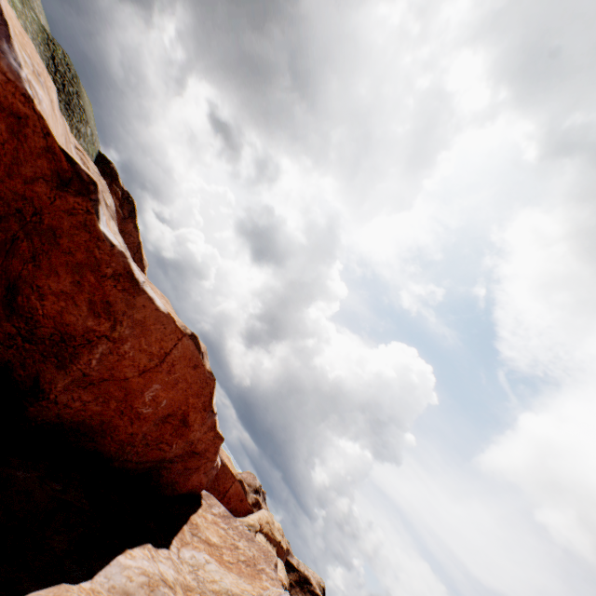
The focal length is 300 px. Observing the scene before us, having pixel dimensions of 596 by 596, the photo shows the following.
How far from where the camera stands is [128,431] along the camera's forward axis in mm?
17656

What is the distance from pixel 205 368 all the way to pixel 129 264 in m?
8.37

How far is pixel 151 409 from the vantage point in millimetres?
17312

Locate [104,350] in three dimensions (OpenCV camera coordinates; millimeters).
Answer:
(-9164, 2495, 14133)

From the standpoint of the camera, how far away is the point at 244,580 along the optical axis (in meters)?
20.8

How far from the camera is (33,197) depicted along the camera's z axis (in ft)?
40.8

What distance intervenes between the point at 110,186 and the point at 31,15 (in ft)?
74.2

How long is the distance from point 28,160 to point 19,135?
0.90m

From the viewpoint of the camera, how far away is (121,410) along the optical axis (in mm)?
16625

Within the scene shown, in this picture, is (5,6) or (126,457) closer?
(5,6)

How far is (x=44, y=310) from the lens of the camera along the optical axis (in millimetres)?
12906

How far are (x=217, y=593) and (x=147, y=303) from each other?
17504 mm

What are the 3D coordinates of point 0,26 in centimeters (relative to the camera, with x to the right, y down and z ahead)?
(-1141, -1041, 1143)

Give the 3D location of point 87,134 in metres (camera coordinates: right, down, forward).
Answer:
(-33.33, -25.83, 47.09)

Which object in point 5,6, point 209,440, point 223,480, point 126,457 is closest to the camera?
point 5,6

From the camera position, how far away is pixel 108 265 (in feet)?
42.6

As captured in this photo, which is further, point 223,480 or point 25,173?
point 223,480

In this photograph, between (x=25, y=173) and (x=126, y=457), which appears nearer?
(x=25, y=173)

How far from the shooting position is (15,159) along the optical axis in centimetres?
1198

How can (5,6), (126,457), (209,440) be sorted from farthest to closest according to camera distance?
(209,440) → (126,457) → (5,6)

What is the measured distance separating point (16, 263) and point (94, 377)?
240 inches

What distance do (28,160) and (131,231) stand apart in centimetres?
4734

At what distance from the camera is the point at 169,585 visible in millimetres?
14328
